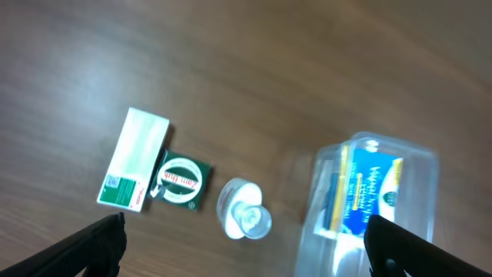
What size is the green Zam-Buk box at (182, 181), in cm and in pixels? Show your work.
Real size ≈ 6.3 cm
Endpoints: (157, 173), (204, 189)
Size in the image = √((204 - 157)² + (189 - 173)²) = 50 px
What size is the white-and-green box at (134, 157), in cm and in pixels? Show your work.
Real size ≈ 11.9 cm
Endpoints: (118, 206), (149, 113)
Size in the image = √((149 - 118)² + (206 - 113)²) = 98 px
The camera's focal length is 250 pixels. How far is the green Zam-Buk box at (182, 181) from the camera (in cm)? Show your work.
Depth = focal length · real size / size in the image = 250 · 6.3 / 50 = 31.5 cm
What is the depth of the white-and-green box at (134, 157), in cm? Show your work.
Depth = focal length · real size / size in the image = 250 · 11.9 / 98 = 30.4 cm
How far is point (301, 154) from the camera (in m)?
0.385
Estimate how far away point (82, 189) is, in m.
0.314
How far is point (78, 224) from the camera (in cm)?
31.0
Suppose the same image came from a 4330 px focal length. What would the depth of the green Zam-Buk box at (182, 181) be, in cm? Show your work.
Depth = focal length · real size / size in the image = 4330 · 6.3 / 50 = 545.6 cm
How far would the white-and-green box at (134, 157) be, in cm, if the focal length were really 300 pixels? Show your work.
Depth = focal length · real size / size in the image = 300 · 11.9 / 98 = 36.4 cm
